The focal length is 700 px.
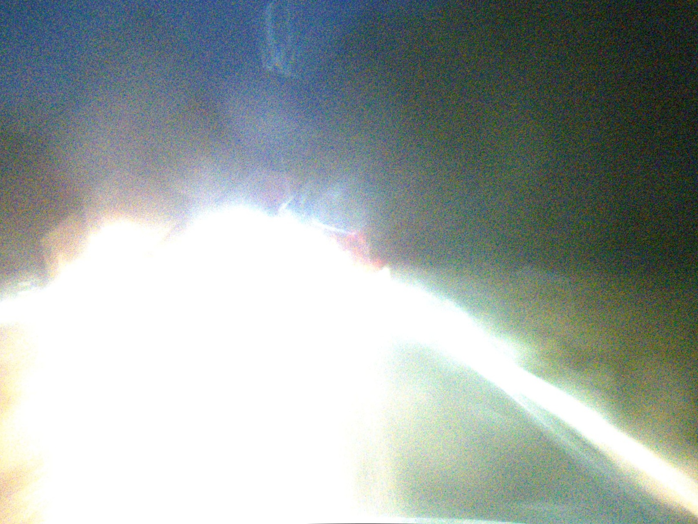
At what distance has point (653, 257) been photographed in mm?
16617

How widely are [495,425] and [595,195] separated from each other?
16835mm

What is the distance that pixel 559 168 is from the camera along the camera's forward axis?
76.0ft

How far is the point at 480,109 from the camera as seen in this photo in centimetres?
2842

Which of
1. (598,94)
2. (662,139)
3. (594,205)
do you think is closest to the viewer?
(598,94)

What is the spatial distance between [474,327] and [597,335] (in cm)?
233

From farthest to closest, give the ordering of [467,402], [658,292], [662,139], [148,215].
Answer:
[148,215], [662,139], [658,292], [467,402]

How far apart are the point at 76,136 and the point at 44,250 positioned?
27982mm

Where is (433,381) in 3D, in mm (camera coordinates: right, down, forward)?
(1076, 1452, 8947)

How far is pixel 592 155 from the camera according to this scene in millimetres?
23242

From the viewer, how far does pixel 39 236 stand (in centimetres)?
1322

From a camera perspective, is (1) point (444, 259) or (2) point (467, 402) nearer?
(2) point (467, 402)

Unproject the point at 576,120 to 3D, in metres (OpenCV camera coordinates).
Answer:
(6.51, -3.86, 20.01)

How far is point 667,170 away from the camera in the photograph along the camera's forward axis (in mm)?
17134

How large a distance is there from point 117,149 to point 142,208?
3.79m

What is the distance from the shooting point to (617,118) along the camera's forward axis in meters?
18.5

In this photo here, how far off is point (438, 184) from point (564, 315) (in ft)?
113

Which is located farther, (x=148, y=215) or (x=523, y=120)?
(x=148, y=215)

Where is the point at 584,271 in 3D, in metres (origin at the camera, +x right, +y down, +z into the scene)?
(7.30, 0.30, 21.71)

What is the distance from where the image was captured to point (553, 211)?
919 inches

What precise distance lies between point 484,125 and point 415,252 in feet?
75.6

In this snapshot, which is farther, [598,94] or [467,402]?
[598,94]

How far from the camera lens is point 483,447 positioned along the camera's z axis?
6024 mm
